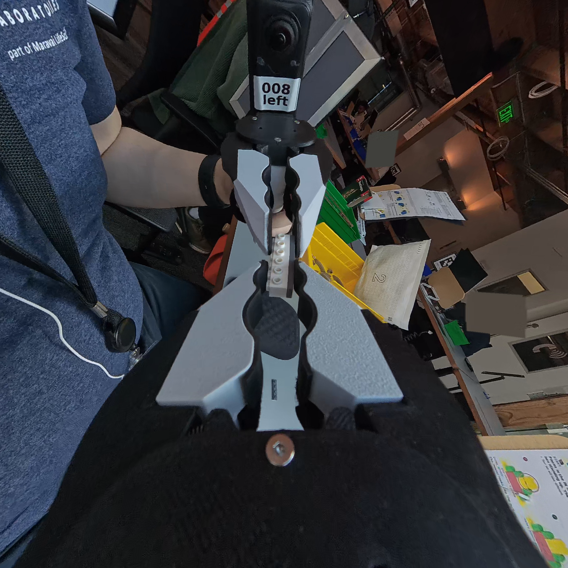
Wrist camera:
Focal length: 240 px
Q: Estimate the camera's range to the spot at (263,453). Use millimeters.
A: Looks like 50 millimeters.
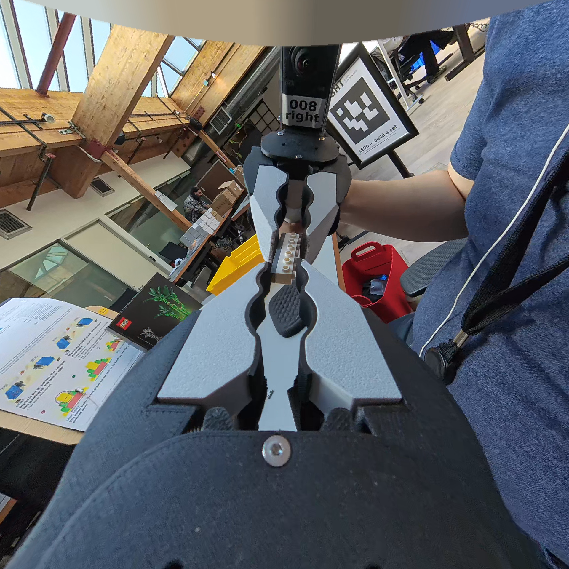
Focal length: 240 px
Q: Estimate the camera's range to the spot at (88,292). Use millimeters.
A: Looks like 4331 millimeters.
